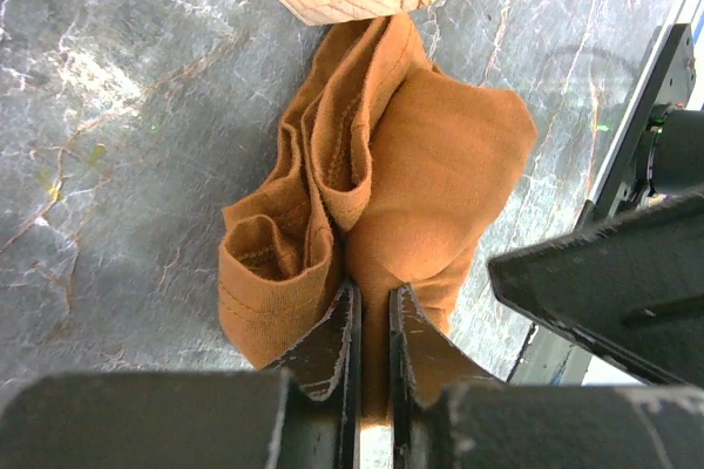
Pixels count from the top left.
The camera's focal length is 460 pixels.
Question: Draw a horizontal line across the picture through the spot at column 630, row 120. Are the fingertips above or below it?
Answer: below

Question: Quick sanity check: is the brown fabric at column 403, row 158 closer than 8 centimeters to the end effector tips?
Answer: yes

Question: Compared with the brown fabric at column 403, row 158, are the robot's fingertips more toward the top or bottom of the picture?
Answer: bottom

